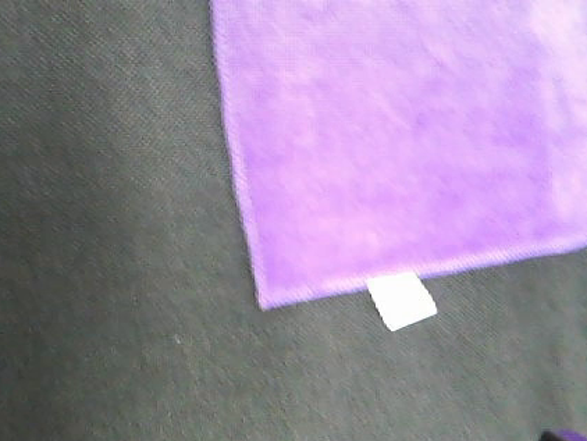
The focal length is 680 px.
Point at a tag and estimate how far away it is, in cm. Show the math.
Pixel: (404, 302)
Endpoints: (393, 276), (413, 323)
Size in the image = √((413 − 393)² + (323 − 276)²) = 51 px
Physical size ≈ 2.1 cm
Distance from the camera = focal length × physical size ÷ size in the image = 680 × 2.1 ÷ 51 = 28.0 cm
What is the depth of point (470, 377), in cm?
28.7
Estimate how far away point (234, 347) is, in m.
0.244
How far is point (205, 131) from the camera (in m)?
0.240
